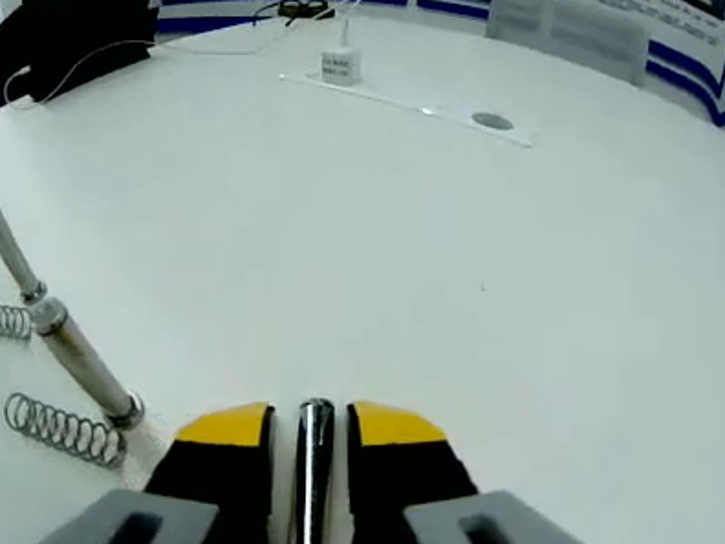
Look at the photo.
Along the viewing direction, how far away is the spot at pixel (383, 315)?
16.2 cm
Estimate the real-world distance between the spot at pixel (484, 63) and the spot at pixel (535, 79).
8.8 cm
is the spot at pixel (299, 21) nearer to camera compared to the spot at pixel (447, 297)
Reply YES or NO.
NO
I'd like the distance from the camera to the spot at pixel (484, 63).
52.6 cm
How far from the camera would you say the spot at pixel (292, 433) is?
12.1 cm
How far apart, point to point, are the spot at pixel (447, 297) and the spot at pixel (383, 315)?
3.2 cm
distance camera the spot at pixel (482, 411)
13.1 cm
